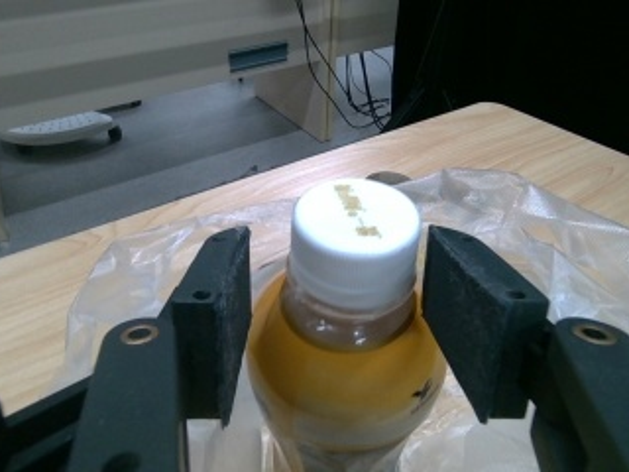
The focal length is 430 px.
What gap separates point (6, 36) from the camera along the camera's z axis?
3.203 ft

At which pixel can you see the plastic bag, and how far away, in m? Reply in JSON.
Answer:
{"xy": [565, 244], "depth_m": 0.247}

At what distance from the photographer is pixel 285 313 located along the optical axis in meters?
0.092

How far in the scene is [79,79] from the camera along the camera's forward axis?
111.5 centimetres

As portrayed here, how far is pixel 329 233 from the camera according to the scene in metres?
0.077

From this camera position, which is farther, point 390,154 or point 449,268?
point 390,154

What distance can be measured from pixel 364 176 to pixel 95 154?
150.4cm

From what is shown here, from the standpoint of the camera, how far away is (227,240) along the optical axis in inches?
3.67

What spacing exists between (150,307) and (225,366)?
0.425ft

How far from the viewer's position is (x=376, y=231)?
0.255 ft

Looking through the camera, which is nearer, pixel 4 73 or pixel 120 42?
pixel 4 73

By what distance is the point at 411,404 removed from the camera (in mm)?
89

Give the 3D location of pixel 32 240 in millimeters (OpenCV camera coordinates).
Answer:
(-840, 15, 1222)

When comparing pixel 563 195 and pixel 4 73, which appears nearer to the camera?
pixel 563 195

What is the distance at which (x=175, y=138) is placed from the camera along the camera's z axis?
1.703 m

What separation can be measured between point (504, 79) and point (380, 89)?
496 millimetres

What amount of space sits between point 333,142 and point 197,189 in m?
0.574

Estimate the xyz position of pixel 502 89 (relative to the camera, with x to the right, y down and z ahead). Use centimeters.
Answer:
(61.1, -47.8, 141.9)
